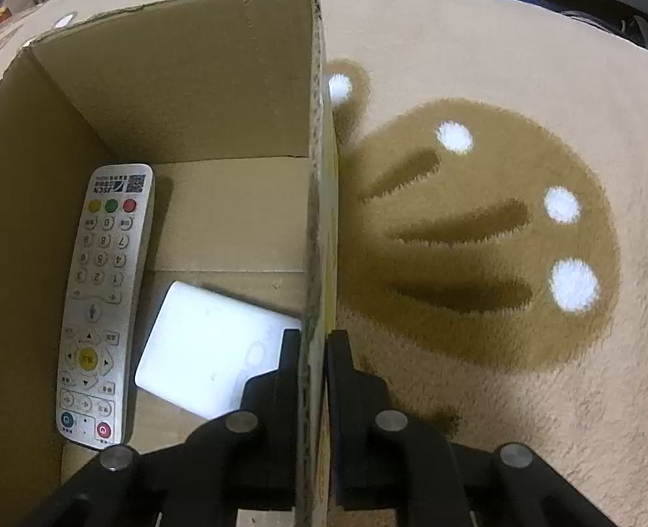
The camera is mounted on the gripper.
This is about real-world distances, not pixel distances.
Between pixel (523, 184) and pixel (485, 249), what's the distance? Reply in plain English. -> It's about 48 millimeters.
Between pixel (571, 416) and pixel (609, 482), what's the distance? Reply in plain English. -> It's about 44 millimeters.
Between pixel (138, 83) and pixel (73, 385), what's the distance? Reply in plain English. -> It's about 151 millimeters.
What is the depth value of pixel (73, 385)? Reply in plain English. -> Maybe 167 millimeters.
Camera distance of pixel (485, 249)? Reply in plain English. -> Estimated at 189 millimeters.
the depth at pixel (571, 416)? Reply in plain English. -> 153 millimeters or so.
